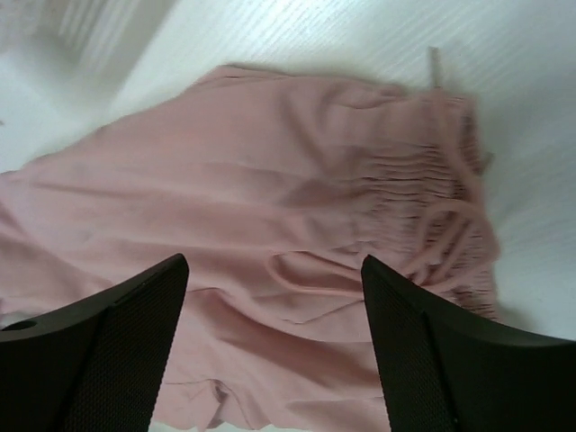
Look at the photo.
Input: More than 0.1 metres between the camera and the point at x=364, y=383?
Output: yes
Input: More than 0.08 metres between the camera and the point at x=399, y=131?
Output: yes
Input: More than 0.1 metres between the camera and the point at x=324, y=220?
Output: yes
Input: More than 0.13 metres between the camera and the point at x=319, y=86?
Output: yes
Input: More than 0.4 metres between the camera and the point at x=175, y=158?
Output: no
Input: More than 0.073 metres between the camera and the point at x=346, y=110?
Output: yes
